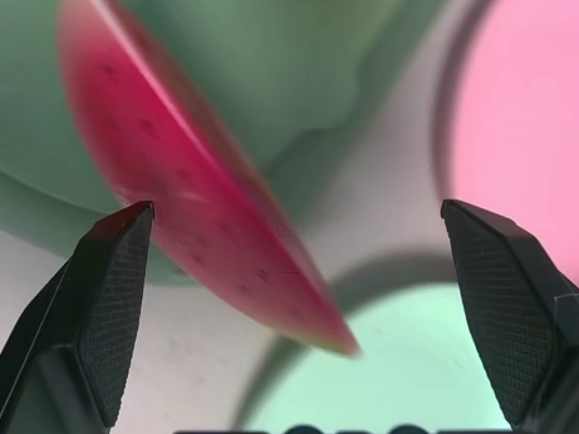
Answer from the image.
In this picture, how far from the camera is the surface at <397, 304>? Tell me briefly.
About 9.0 inches.
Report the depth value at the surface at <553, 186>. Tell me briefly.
10.1 inches or so.
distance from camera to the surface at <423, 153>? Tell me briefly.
8.8 inches or so.
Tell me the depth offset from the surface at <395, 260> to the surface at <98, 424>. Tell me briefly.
Something like -5.5 inches.
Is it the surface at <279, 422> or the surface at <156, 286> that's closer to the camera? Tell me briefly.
The surface at <156, 286> is the nearer one.
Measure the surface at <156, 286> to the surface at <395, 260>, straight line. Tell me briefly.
roughly 4.2 inches
